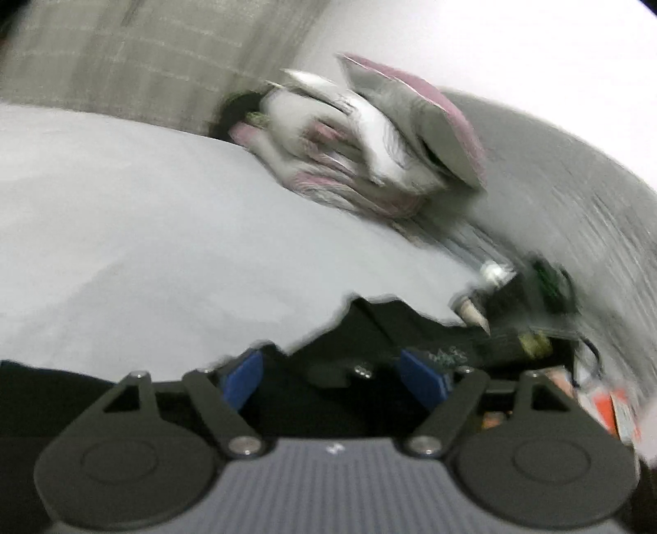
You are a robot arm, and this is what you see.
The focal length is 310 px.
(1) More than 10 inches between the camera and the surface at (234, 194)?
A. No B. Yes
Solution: B. Yes
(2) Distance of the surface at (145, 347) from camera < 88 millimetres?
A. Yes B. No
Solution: B. No
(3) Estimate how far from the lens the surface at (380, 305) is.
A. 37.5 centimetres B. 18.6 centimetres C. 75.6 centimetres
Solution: A. 37.5 centimetres
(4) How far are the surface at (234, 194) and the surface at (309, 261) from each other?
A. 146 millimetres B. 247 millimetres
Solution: B. 247 millimetres
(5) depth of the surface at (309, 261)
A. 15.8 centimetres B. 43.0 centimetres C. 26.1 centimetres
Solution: B. 43.0 centimetres
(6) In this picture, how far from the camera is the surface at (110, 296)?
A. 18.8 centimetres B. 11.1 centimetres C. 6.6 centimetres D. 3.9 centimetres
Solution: A. 18.8 centimetres
